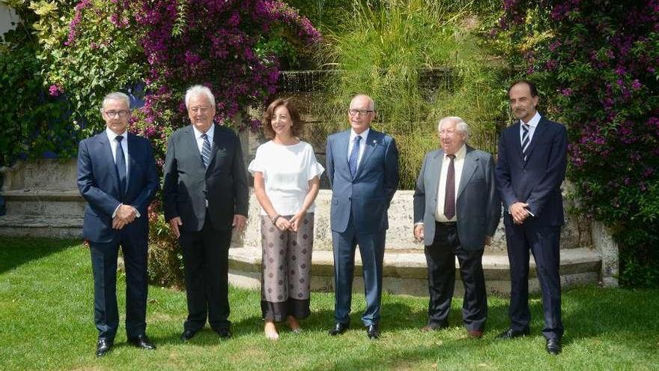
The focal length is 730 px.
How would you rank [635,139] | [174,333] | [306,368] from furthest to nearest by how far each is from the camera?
1. [635,139]
2. [174,333]
3. [306,368]

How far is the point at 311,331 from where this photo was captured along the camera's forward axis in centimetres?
543

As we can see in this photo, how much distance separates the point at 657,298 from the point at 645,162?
125 cm

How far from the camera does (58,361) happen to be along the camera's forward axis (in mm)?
4836

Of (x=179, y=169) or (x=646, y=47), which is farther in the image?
(x=646, y=47)

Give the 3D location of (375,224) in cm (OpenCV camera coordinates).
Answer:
(33, 28, 521)

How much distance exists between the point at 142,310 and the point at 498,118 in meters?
4.34

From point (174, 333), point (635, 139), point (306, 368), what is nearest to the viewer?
point (306, 368)

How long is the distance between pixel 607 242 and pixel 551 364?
2358 mm

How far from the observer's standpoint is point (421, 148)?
732cm

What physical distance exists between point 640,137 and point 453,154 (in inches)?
89.6

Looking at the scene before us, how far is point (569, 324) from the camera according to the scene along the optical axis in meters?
5.47

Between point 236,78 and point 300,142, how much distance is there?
6.87 feet

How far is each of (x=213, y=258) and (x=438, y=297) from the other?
1664mm

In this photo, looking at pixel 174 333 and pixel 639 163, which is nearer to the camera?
pixel 174 333

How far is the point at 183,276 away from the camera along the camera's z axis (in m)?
6.98

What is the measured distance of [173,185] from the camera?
5191 millimetres

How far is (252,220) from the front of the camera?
688cm

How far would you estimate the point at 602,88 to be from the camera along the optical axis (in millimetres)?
6531

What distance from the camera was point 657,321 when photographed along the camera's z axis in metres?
5.48

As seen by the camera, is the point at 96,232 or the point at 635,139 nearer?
the point at 96,232

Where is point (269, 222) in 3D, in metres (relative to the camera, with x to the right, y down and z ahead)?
(-0.43, 0.26, 5.28)

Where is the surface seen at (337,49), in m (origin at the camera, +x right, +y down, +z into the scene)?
(0.09, -1.50, 8.11)
